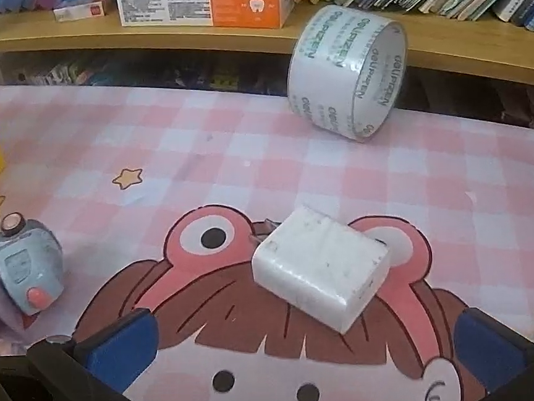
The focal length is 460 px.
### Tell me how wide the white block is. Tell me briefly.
54 mm wide.

